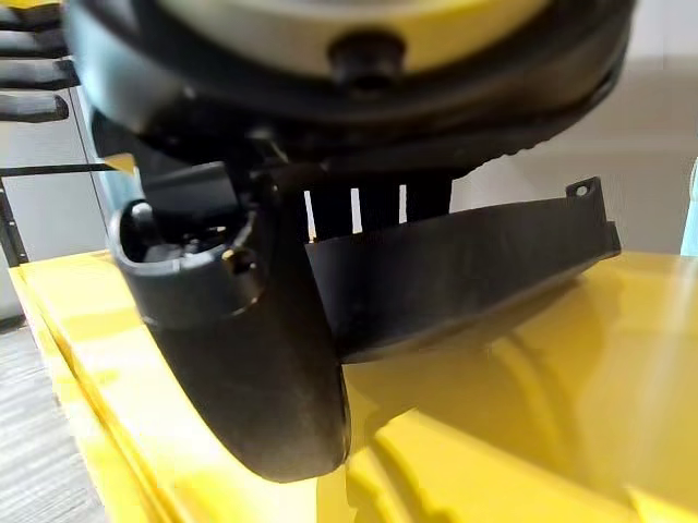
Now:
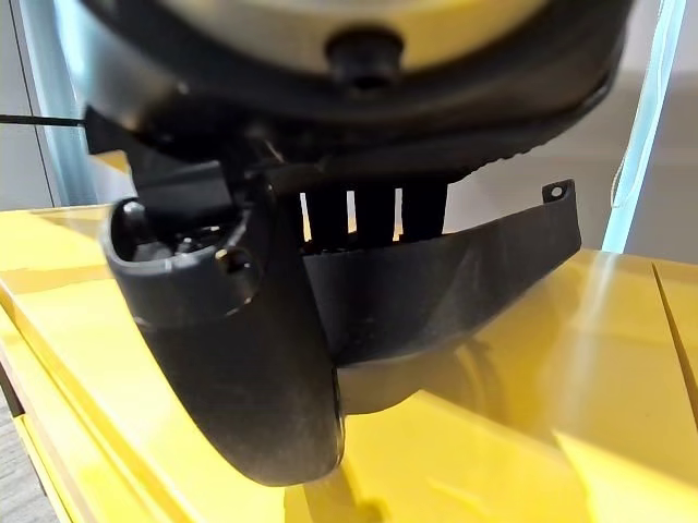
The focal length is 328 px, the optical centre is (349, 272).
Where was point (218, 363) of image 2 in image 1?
on the gripper
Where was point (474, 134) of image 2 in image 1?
on the gripper
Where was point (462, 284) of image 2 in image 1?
moved
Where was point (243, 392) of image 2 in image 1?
on the gripper
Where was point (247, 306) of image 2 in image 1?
on the gripper
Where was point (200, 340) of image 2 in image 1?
on the gripper
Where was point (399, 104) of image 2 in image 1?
on the gripper
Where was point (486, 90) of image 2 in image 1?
on the gripper
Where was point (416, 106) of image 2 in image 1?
on the gripper
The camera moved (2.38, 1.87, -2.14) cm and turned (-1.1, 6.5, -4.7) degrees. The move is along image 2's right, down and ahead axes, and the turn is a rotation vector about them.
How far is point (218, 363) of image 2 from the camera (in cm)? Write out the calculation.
Same point in image 1: it moves with the camera, so can't triangulate
Depth: about 5.6 cm
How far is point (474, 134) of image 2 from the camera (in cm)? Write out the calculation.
Same point in image 1: it moves with the camera, so can't triangulate
Depth: about 5.9 cm
